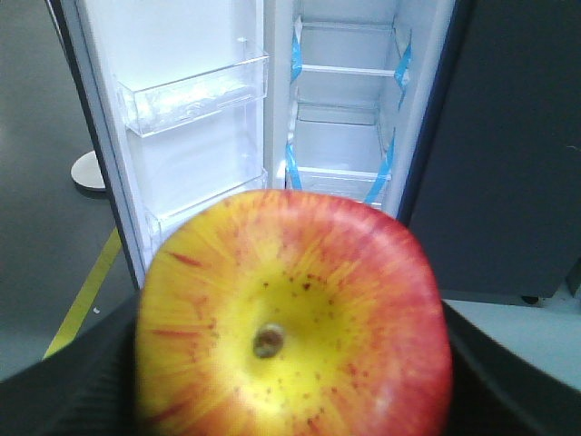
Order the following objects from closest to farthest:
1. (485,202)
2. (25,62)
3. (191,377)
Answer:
(191,377), (485,202), (25,62)

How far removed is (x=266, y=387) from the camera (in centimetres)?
8.3

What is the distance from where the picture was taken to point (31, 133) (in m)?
2.040

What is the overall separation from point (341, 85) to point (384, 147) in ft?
1.015

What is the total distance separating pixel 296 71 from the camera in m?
1.161

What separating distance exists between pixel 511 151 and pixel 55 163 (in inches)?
66.66

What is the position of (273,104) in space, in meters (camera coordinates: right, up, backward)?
(-0.036, 0.234, -1.037)

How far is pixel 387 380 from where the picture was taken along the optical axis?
8.1 cm

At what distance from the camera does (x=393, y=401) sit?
8.0 centimetres

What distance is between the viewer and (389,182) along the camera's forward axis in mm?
1262

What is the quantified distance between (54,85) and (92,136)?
1.883 metres

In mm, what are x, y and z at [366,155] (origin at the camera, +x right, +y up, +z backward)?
(256, 163, -1489)

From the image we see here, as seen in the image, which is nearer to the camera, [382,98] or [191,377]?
[191,377]

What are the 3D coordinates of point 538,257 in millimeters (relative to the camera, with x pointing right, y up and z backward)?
(687, -145, -1244)

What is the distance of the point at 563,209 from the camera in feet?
3.712

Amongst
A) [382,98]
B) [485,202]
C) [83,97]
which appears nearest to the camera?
[83,97]

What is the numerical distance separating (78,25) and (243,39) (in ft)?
0.994

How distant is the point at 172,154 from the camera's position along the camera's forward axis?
2.992 feet

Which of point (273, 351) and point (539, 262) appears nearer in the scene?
point (273, 351)

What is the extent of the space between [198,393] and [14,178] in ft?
6.630

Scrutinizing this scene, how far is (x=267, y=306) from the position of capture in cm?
9.0

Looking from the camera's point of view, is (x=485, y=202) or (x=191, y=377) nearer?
(x=191, y=377)

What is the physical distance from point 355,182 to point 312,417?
1.238m
